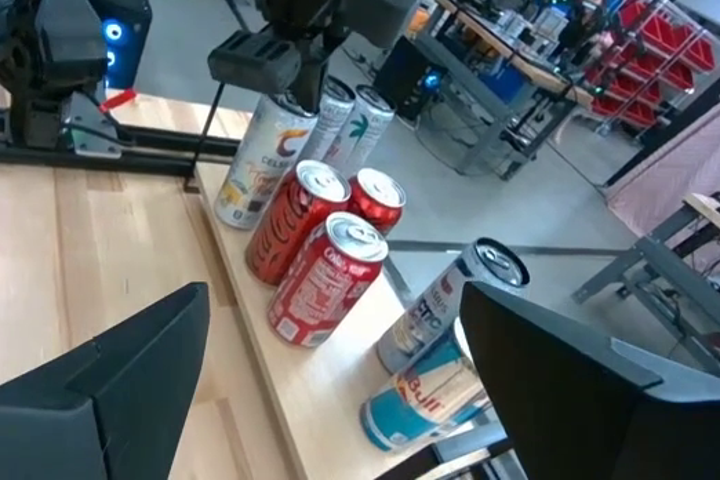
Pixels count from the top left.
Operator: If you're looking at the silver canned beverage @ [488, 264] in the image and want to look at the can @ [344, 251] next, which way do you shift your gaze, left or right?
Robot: left
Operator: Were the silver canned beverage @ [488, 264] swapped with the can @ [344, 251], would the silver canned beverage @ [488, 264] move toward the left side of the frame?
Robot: yes
